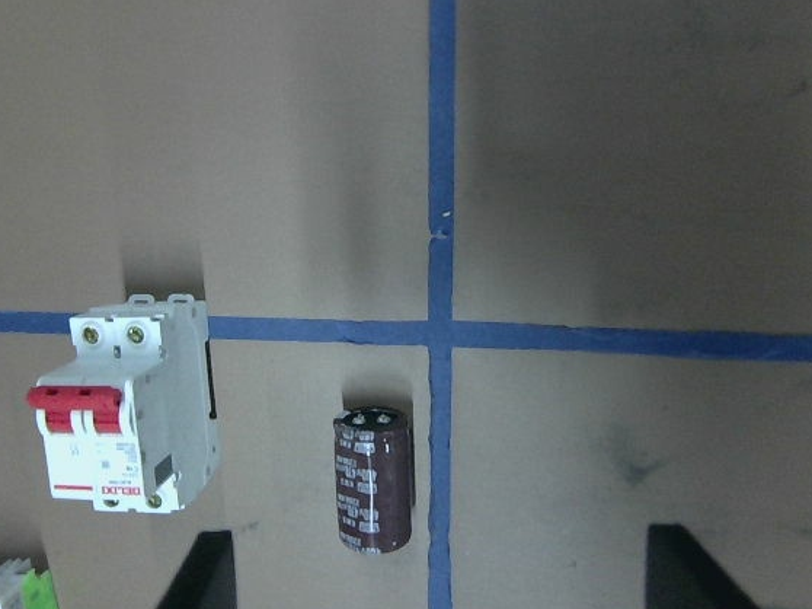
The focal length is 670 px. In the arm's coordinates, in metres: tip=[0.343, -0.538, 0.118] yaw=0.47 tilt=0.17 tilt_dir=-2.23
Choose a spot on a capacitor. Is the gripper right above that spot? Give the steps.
Capacitor: pixel (373, 445)
Going straight down, the gripper lands at: (456, 389)
Error right in the image: about -0.030 m
Error up in the image: about -0.015 m
Image right, in the arm's axes = (cos(yaw), sin(yaw)) = (cos(0.47), sin(0.47)) = (0.892, 0.453)
Image up, in the arm's axes = (-sin(yaw), cos(yaw)) = (-0.453, 0.892)
Move = error right * image right + error up * image up = -0.030 * (0.892, 0.453) + (-0.015) * (-0.453, 0.892) = (-0.020, -0.027) m
Target = tip + move = (0.343, -0.538) + (-0.020, -0.027) = (0.323, -0.565) m
Distance to move = sqrt((-0.020)^2 + (-0.027)^2) = 0.034 m
Lined up (within 0.02 m)? 0.034 >= 0.02, so no
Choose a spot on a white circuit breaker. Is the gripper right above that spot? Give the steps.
White circuit breaker: pixel (124, 414)
Going straight down, the gripper lands at: (456, 389)
Error right in the image: about -0.108 m
Error up in the image: about 0.009 m (measured in the arm's xy plane; from this camera angle, the point appears below the landing spot)
Image right, in the arm's axes = (cos(yaw), sin(yaw)) = (cos(0.47), sin(0.47)) = (0.892, 0.453)
Image up, in the arm's axes = (-sin(yaw), cos(yaw)) = (-0.453, 0.892)
Move = error right * image right + error up * image up = -0.108 * (0.892, 0.453) + 0.009 * (-0.453, 0.892) = (-0.100, -0.041) m
Target = tip + move = (0.343, -0.538) + (-0.100, -0.041) = (0.243, -0.579) m
Distance to move = sqrt((-0.100)^2 + (-0.041)^2) = 0.108 m
Lined up (within 0.02 m)? 0.108 >= 0.02, so no
